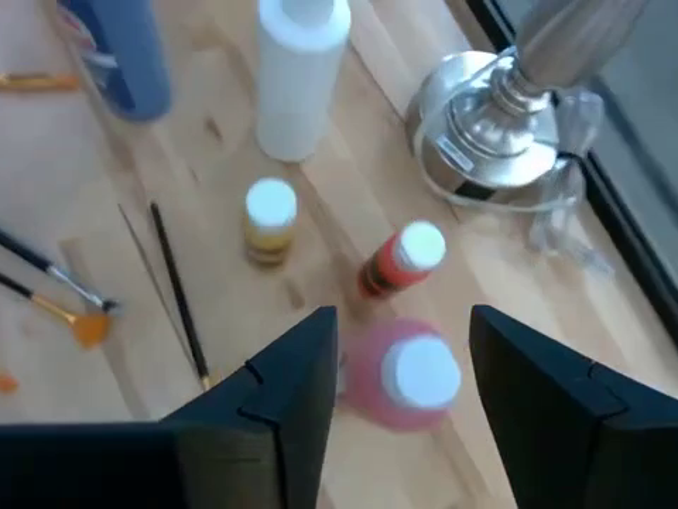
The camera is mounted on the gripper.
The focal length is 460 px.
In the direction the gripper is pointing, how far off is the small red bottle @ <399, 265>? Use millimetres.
154 millimetres

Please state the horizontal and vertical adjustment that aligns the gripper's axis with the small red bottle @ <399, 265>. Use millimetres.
Right: 6 millimetres and down: 47 millimetres

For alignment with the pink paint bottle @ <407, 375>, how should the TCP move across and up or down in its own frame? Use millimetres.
Right: 3 millimetres and down: 50 millimetres

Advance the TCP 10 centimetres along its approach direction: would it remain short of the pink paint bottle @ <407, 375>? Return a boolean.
False

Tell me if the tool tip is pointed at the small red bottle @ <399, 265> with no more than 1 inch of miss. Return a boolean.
False

